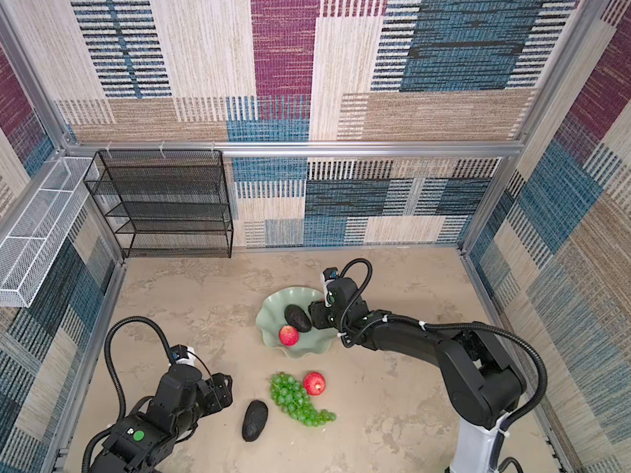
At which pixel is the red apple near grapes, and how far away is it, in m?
(314, 383), 0.878 m
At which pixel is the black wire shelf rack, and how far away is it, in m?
(156, 204), 1.122 m
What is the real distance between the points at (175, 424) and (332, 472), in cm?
39.9
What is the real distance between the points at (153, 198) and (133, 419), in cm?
74.3
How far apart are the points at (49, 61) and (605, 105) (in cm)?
117.5
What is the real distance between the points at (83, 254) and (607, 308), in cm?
128.5
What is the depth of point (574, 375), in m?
0.822
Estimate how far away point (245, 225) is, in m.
1.193
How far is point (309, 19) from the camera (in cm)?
74.8
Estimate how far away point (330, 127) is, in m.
0.946
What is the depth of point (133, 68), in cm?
81.6
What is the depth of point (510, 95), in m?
0.887
